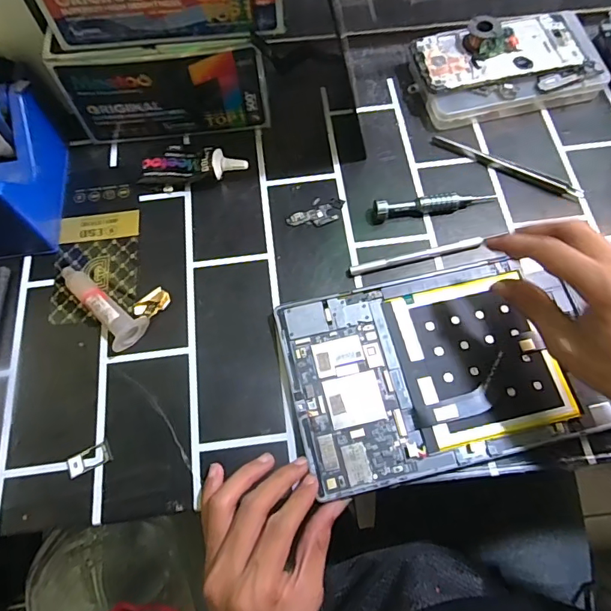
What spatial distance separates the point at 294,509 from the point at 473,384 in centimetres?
16.0

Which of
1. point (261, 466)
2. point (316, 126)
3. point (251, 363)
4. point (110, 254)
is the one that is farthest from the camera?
point (316, 126)

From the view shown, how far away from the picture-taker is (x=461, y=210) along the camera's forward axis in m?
0.412

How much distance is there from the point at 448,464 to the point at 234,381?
168 mm

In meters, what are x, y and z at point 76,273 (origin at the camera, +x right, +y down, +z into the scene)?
(-0.189, -0.027, 0.379)

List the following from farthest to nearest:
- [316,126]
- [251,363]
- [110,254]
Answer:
[316,126], [110,254], [251,363]

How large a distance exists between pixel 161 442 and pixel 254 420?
0.070 metres

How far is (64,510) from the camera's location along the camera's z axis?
12.70 inches

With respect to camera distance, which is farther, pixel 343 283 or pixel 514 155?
pixel 514 155

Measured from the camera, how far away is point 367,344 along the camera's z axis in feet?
1.190

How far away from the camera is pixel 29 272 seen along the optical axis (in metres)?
0.396

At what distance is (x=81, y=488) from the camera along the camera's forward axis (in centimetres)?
32.9

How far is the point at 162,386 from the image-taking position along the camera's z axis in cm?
35.7

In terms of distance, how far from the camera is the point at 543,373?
1.162 ft

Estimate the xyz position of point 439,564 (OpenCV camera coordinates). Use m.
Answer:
(0.122, 0.236, 0.431)

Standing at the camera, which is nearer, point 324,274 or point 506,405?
point 506,405

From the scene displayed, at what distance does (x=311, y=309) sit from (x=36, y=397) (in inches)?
8.83

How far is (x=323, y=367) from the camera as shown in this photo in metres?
0.357

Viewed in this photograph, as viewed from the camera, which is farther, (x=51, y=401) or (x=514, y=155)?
(x=514, y=155)

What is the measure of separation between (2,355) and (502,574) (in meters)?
0.534

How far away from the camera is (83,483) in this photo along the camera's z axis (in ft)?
1.083

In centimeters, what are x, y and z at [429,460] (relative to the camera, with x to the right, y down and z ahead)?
(8.8, 11.0, 33.3)

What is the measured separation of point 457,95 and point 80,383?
0.413 metres
